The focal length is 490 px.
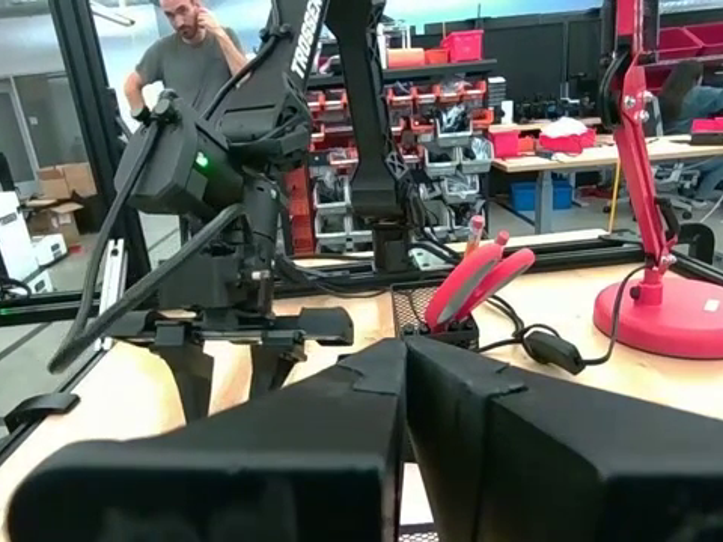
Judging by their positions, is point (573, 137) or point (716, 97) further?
point (716, 97)

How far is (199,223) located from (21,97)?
166.78 inches

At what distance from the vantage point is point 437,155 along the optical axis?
2181mm

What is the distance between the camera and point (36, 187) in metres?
3.73

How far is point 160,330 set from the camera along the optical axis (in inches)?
13.70

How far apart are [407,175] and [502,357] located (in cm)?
28.3

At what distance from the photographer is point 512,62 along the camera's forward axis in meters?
3.59

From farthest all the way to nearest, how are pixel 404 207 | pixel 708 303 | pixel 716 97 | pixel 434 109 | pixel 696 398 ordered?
1. pixel 716 97
2. pixel 434 109
3. pixel 404 207
4. pixel 708 303
5. pixel 696 398

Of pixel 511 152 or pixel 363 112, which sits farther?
pixel 511 152

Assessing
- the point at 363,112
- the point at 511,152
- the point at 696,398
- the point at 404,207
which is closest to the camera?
the point at 696,398

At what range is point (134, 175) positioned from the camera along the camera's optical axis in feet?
1.03

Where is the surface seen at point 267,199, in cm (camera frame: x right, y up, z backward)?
(-7.5, 5.6, -38.4)

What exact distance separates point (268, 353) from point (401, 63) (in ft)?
6.66

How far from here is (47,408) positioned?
1.455 ft

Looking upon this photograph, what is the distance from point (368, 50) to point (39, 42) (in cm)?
404.8

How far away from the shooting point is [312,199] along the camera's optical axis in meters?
2.35

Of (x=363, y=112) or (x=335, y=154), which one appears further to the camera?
(x=335, y=154)

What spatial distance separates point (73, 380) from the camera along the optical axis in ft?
1.66

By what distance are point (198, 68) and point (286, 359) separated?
2.16 meters

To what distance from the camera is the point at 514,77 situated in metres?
3.62

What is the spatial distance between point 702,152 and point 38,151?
4.27m

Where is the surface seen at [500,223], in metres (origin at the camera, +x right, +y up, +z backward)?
(0.982, 0.335, -3.459)

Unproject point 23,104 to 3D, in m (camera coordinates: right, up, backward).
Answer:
(-2.549, 1.252, -3.590)
